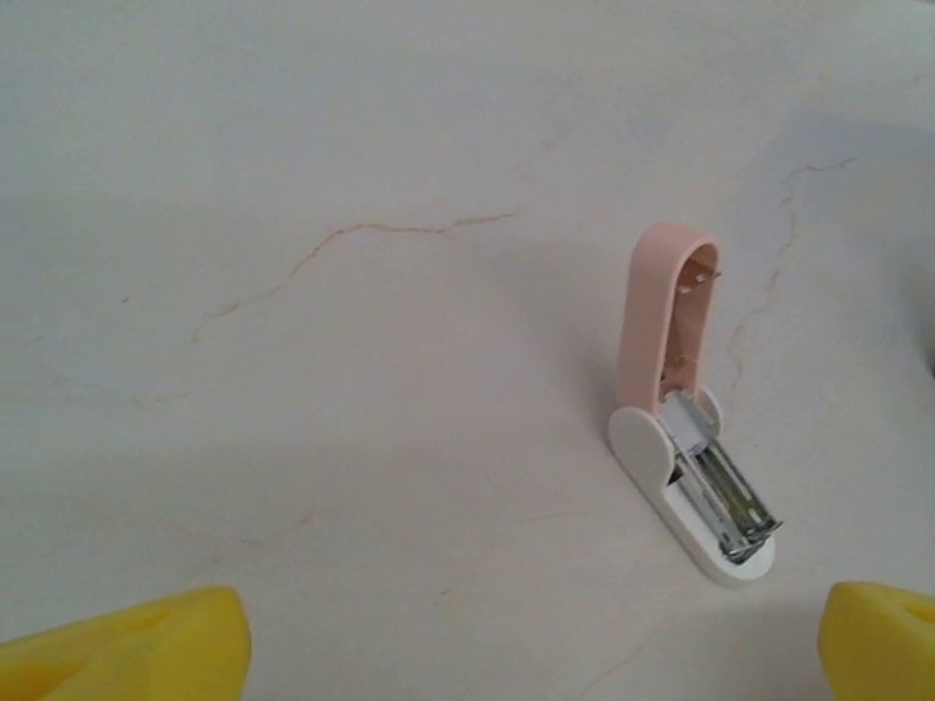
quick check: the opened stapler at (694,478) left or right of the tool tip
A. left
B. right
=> B.
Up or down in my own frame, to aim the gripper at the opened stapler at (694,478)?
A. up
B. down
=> B.
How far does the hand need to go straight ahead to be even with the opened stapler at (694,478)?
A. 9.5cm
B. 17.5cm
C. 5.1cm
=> A.
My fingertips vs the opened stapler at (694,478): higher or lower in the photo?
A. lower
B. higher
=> A.
